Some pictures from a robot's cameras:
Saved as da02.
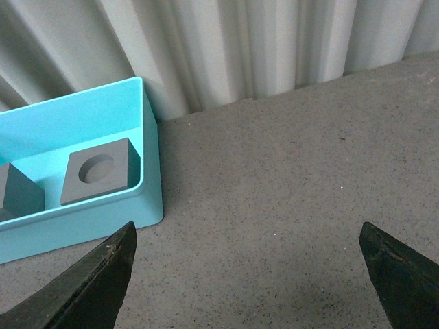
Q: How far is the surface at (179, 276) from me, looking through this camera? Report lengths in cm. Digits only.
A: 34.0
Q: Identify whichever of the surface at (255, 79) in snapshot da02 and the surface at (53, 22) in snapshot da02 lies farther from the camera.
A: surface at (255, 79) in snapshot da02
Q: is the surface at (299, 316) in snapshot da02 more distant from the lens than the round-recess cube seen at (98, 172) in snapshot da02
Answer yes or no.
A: no
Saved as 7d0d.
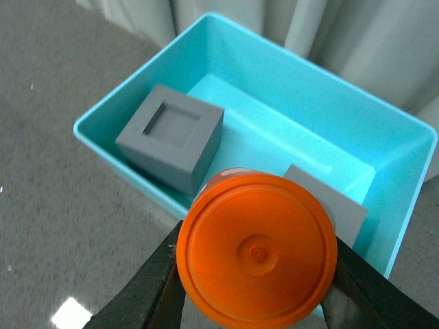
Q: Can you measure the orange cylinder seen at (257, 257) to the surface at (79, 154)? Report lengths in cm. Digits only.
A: 35.4
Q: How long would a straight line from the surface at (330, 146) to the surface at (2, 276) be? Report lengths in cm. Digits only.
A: 43.3
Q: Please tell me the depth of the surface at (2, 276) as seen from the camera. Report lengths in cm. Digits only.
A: 29.6
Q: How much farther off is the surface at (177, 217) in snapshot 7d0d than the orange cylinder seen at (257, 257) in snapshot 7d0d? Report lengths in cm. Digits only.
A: 24.1
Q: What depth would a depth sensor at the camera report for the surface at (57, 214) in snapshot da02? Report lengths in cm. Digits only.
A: 31.7
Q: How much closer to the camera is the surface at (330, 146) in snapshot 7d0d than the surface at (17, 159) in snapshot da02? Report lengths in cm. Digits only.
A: 14.0
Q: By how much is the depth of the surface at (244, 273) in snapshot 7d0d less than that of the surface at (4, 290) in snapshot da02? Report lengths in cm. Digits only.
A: 29.4
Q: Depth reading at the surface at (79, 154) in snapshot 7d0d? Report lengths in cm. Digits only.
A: 36.4
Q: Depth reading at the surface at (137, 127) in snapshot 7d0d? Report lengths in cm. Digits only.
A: 29.3
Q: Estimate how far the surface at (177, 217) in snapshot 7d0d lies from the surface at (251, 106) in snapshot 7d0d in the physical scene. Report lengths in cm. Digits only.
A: 20.2
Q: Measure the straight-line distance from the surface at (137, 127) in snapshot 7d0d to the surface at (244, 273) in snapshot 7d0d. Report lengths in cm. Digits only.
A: 25.0
